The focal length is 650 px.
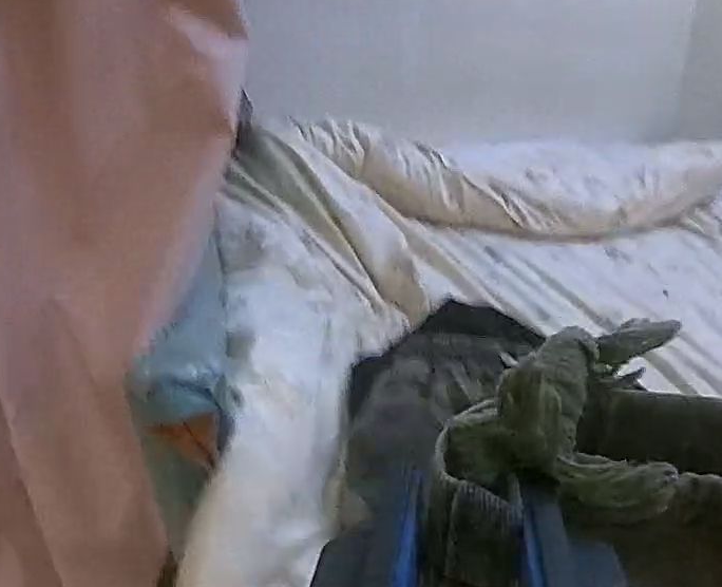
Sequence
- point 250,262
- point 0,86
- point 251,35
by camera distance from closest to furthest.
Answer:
point 0,86
point 250,262
point 251,35

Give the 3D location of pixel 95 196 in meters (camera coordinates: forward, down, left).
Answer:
(0.617, -0.098, 0.271)

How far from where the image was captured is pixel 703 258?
3.917ft

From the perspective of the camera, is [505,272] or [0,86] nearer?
[0,86]

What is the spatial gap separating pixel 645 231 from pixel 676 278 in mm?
208

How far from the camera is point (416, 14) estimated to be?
1.566 metres

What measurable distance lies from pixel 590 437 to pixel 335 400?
0.572m

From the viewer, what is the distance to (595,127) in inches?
71.87

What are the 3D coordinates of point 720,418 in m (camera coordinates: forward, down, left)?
(0.130, 0.028, -0.081)

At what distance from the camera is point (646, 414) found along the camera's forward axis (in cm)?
12.9

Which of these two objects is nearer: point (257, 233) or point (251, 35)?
point (257, 233)

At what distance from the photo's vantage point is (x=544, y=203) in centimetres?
124.4

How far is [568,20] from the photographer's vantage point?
5.389 ft

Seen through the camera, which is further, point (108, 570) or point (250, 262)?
point (250, 262)

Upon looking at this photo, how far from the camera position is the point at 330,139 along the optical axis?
1.302m

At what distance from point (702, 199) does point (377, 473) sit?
3.773ft

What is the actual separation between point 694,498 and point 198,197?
55.9cm

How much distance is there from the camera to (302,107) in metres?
1.606

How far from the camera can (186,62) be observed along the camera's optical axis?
61.4cm

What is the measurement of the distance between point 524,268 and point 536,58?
853 mm

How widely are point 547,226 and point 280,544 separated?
2.875 ft

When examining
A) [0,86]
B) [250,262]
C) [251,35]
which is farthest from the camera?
[251,35]

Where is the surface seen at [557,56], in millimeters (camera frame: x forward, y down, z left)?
(1697, -678, -538)
